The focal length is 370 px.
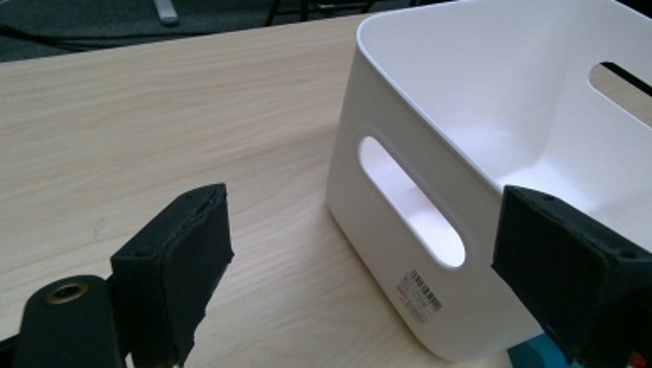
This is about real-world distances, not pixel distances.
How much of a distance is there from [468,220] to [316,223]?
15.3 centimetres

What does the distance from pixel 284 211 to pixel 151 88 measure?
0.190 metres

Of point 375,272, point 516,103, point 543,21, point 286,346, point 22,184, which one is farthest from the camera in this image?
point 516,103

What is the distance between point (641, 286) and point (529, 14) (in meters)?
0.292

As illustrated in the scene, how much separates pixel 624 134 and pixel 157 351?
37.8 cm

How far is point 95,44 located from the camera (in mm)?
1397

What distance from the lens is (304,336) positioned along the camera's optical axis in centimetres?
23.4

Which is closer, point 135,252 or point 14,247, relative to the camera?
point 135,252

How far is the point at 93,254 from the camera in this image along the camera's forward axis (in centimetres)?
24.6

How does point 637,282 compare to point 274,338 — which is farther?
point 274,338

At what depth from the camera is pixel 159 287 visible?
0.064 m

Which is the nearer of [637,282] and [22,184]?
[637,282]

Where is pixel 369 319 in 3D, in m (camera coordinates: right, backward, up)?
(0.029, -0.248, -0.093)

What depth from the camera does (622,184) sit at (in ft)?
1.039

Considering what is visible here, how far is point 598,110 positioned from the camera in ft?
1.038

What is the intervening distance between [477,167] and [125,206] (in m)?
0.247

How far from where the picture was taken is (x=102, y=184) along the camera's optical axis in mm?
281

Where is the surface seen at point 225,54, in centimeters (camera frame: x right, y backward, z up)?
(-11.2, -40.9, 14.4)

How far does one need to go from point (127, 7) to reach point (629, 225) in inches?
74.20

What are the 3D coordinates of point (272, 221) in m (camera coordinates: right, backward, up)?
(-0.041, -0.284, -0.030)

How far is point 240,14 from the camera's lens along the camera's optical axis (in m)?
1.708

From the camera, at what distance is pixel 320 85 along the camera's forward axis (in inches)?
15.87

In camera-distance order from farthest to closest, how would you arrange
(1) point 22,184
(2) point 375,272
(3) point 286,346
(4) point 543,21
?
(4) point 543,21 → (1) point 22,184 → (2) point 375,272 → (3) point 286,346
